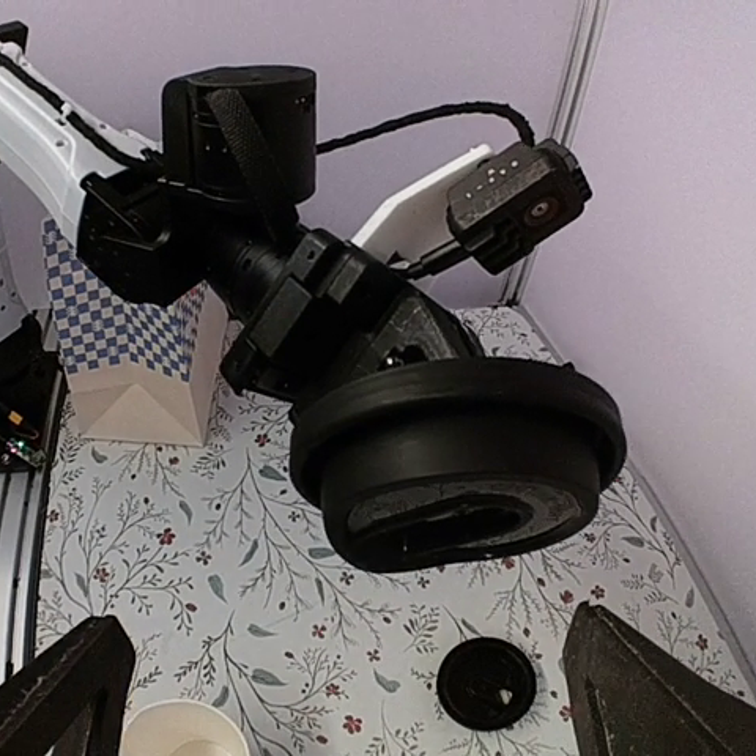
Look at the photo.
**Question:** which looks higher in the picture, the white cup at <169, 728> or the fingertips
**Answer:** the fingertips

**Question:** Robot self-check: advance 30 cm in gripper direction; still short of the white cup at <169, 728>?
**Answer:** no

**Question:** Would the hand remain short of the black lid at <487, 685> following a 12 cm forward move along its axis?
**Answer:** yes

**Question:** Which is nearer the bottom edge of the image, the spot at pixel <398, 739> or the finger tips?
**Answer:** the spot at pixel <398, 739>

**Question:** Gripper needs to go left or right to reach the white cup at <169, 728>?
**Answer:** left

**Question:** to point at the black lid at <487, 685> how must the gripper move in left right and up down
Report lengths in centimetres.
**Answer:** 13.3 cm to the right, 34.1 cm down

